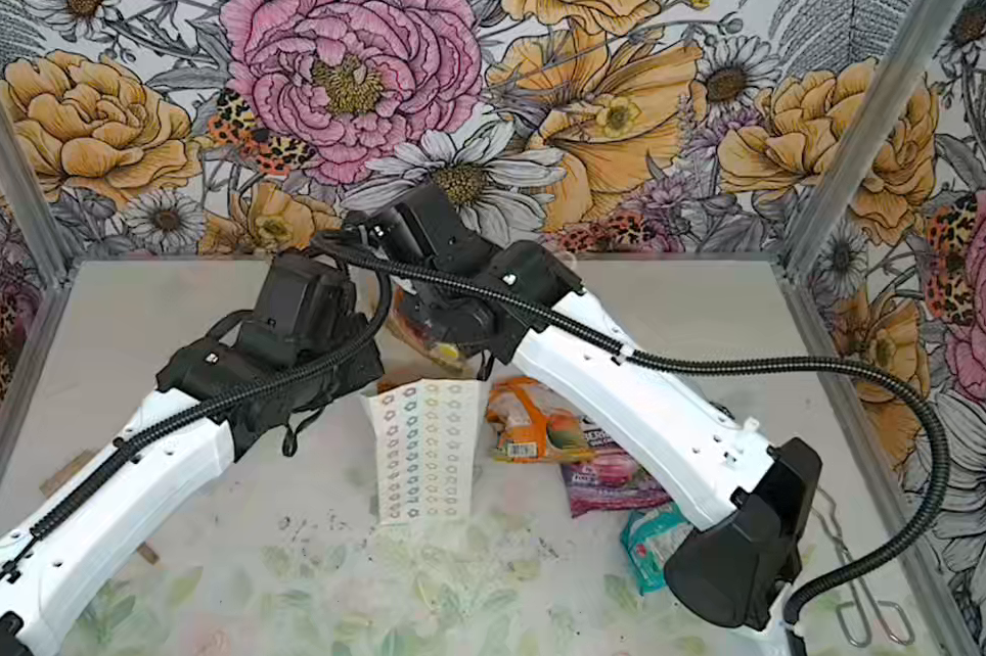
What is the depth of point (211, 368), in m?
0.557
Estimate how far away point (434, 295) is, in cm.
62.5
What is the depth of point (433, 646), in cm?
85.9
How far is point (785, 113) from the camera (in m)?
1.080
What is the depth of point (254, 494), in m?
0.977
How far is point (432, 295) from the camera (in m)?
0.625
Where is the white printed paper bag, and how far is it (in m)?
(424, 430), 0.814 m
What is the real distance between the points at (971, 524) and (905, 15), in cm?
62.5
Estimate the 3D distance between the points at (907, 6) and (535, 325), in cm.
78.6
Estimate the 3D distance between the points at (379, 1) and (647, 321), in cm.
60.0
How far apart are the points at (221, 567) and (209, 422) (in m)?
0.457
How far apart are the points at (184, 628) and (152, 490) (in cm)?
44.8
